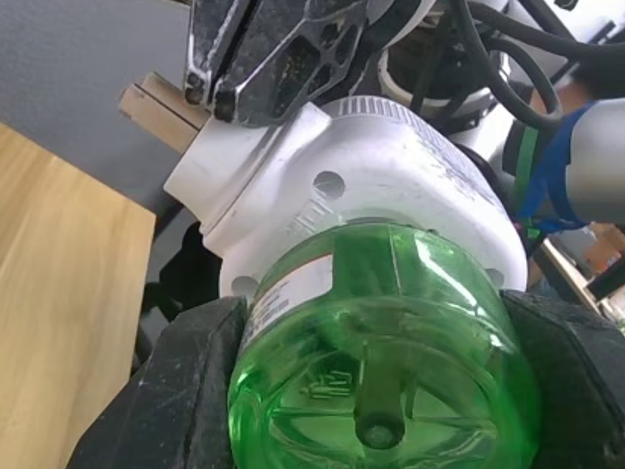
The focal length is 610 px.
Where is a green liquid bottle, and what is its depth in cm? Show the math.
Position in the image: (384, 395)
Edge pixels: (232, 382), (533, 382)
Apparent size = 533 − 232 = 301 px
Real size ≈ 3.9 cm
Distance = focal length × real size ÷ apparent size = 610 × 3.9 ÷ 301 = 7.9 cm
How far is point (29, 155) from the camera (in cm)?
49.9
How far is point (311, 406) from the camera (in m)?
0.080
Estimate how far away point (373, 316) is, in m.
0.075
